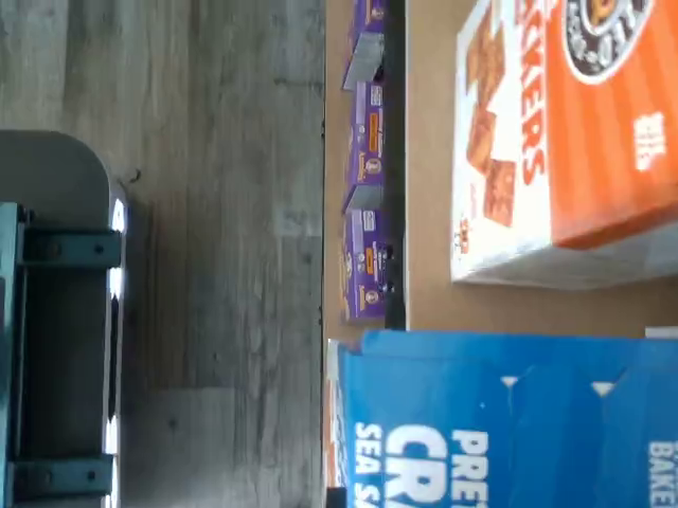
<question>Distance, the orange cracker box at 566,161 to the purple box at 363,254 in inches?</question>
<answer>Roughly 23.8 inches in a straight line.</answer>
